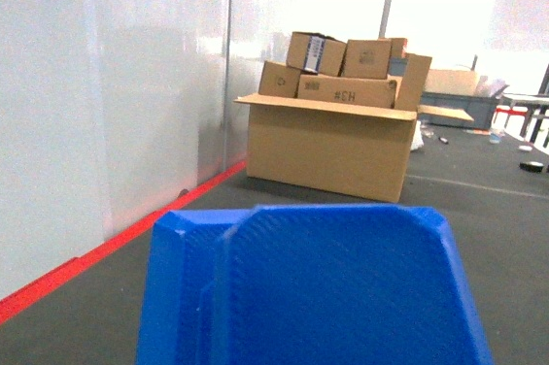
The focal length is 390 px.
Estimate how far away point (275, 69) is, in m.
1.145
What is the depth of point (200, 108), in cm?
106.7
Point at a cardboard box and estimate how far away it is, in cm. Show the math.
Pixel: (368, 92)
Edges: (298, 88), (394, 94)
Size in pixels = sqrt((394 - 298)**2 + (94 - 88)**2) = 96 px
Physical size ~ 26.3 cm
Distance = focal length * physical size / size in pixels = 390 * 26.3 / 96 = 106.8 cm
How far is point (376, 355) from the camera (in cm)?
6.0
